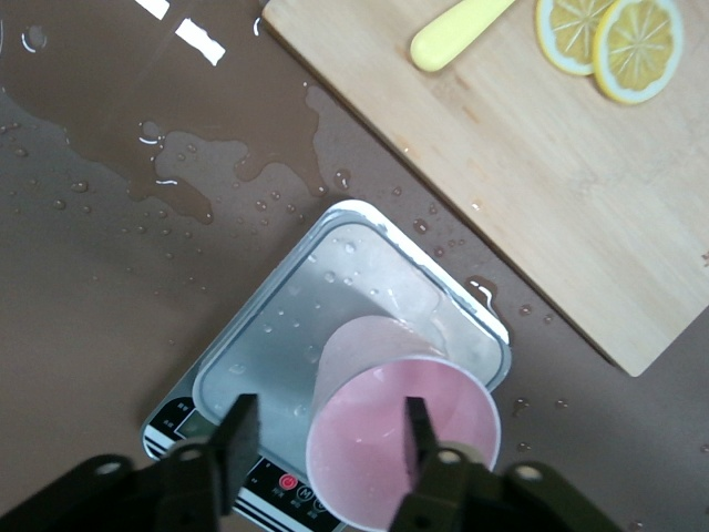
> Is it pixel <217, 315> or pixel <71, 473> that's farther from the camera? Reply in plain English.
Of the pair pixel <217, 315> and pixel <71, 473>, the one farther out is pixel <217, 315>.
> Does pixel <547, 483> lie beyond 5 inches of the camera? Yes or no?
no
> Distance to pixel <235, 337> exceeds distance to pixel <442, 452> by how much? Reply in plain English.
The range offset of pixel <235, 337> beyond pixel <442, 452> is 4.6 inches.
> In this picture, how far from the camera is pixel <409, 217>? Reply in plain English.
Relative to the camera, pixel <409, 217> sits at a depth of 10.6 inches.
> how far away is pixel <277, 124> from the camera in this shot
Reply in plain English.
The camera is separated from pixel <277, 124> by 9.8 inches.
> What's the spatial distance between pixel <547, 483> and pixel <442, 452>? Reply in plain English.
The vector from pixel <547, 483> to pixel <442, 452> has a length of 1.0 inches.
> What is the Euclidean distance between pixel <277, 124> and pixel <71, 473>? Reply in plain English.
From pixel <277, 124> to pixel <71, 473> it is 7.8 inches.
